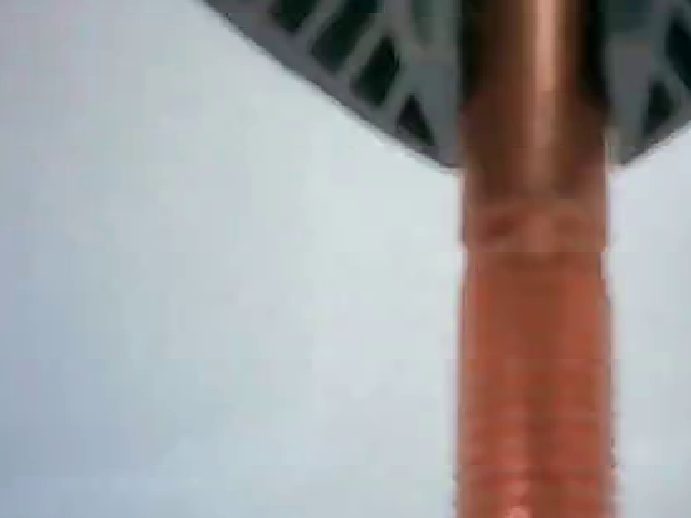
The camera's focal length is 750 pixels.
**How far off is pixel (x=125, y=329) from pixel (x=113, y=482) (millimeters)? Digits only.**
43

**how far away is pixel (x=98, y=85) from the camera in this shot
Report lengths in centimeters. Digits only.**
16

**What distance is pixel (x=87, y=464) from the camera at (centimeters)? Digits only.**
19

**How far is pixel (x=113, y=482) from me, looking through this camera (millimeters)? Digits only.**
187

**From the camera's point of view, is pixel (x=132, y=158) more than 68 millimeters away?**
Yes

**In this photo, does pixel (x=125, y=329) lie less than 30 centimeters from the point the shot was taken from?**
Yes

